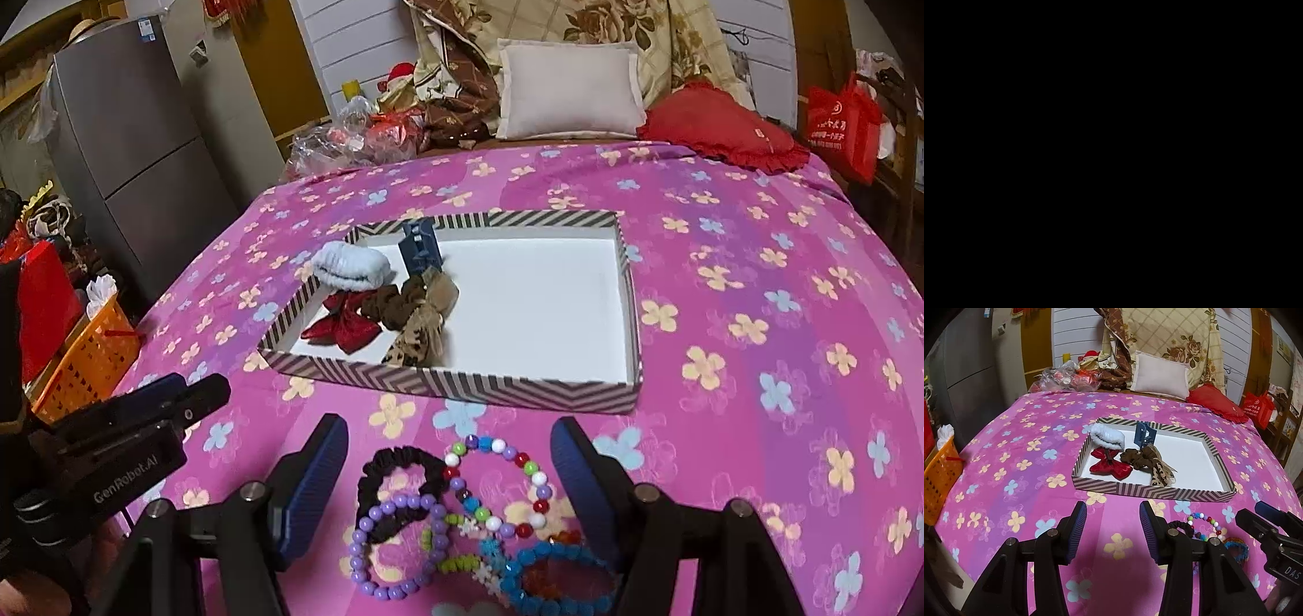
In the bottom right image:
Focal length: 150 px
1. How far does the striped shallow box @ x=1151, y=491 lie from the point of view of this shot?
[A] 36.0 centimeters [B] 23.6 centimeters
B
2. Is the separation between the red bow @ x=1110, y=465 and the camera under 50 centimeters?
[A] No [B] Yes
B
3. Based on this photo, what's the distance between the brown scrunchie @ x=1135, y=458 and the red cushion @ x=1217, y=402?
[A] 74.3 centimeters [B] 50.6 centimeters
A
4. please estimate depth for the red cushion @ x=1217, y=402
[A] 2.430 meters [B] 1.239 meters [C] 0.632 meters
C
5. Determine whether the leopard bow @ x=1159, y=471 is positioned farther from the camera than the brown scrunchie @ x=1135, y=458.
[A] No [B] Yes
A
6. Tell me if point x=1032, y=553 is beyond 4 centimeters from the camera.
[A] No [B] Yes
B
